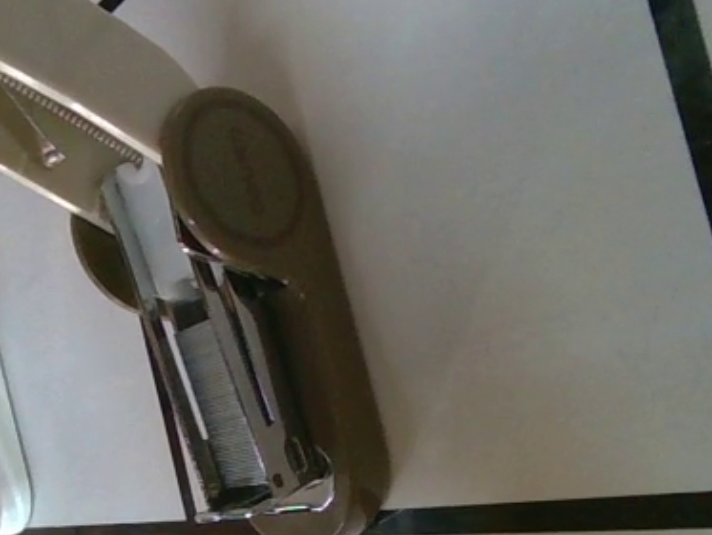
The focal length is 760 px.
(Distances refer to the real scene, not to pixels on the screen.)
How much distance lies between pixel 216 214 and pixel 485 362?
39 mm

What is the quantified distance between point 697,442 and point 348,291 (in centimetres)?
4.9

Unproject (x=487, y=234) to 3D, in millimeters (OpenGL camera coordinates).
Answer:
(16, 4, -96)

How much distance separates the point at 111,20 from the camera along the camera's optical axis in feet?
0.313

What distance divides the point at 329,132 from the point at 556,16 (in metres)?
0.035

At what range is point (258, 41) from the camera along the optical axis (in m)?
0.119

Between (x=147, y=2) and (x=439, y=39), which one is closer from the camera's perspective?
(x=439, y=39)

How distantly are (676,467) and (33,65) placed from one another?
84mm

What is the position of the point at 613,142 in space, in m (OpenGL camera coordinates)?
(0.027, 0.013, -0.086)

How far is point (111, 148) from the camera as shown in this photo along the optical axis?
0.340 feet

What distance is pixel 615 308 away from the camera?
0.087 metres

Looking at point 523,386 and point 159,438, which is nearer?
point 523,386

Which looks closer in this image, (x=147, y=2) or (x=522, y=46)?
(x=522, y=46)

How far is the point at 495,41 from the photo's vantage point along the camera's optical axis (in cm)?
9.4

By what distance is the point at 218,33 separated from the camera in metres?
0.124

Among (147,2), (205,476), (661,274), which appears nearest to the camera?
(661,274)

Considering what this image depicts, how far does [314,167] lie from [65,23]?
0.129 feet

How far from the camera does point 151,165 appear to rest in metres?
0.103

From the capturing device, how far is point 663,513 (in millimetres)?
84

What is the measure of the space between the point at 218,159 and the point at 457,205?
0.032 metres

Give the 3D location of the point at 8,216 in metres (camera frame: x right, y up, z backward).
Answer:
(-0.084, 0.012, -0.175)

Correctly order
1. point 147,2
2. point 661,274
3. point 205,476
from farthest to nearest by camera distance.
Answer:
point 147,2 > point 205,476 > point 661,274

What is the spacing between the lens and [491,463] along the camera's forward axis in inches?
3.83
